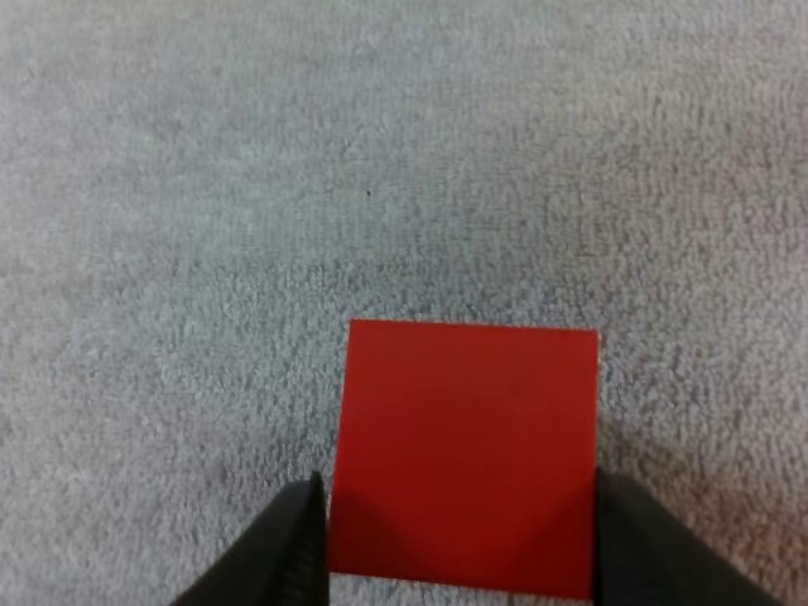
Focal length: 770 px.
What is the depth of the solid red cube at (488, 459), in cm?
11.7
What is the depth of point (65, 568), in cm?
21.1
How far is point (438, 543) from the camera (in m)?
0.12
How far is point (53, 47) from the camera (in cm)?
27.7
